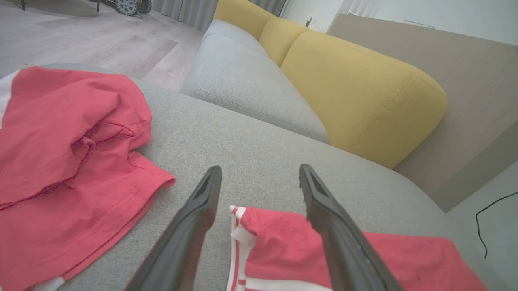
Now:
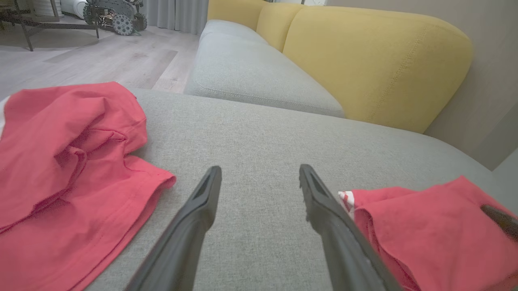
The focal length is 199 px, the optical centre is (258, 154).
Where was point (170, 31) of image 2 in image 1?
[173, 20]
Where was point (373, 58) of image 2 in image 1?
[361, 94]
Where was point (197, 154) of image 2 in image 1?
[194, 159]
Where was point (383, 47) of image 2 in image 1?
[372, 86]
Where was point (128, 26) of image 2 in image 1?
[132, 7]
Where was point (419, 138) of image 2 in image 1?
[389, 174]
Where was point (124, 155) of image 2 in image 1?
[128, 150]
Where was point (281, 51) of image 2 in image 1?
[280, 66]
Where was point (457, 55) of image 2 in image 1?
[433, 107]
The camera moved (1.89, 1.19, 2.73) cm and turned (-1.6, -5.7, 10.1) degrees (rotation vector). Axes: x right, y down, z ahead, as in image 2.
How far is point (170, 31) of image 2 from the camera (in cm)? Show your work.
Same point in image 1: (173, 20)
Lens distortion: small
Without the rotation = (173, 20) rotated by (1.6, 5.7, -10.1) degrees = (172, 33)
Disparity in x = 172 - 170 = 2 px, too small to triangulate
Depth ≈ 292.1 cm
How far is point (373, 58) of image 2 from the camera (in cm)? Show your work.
Same point in image 1: (361, 94)
Lens distortion: small
Without the rotation = (361, 94) rotated by (1.6, 5.7, -10.1) degrees = (375, 64)
Disparity in y = 64 - 58 = 6 px, too small to triangulate
Depth ≈ 68.2 cm
